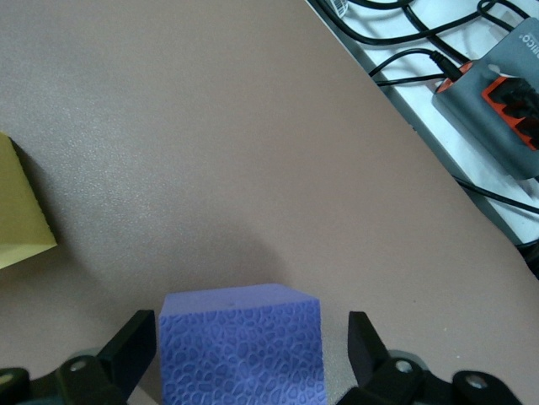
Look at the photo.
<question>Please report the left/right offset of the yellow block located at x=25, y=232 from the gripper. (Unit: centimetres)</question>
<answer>left 8.9</answer>
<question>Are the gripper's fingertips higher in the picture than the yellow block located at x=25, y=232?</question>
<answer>no</answer>
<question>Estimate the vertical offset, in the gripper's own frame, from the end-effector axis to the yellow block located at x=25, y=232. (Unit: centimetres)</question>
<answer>up 5.5</answer>
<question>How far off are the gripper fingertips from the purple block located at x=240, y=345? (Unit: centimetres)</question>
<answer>4.7</answer>
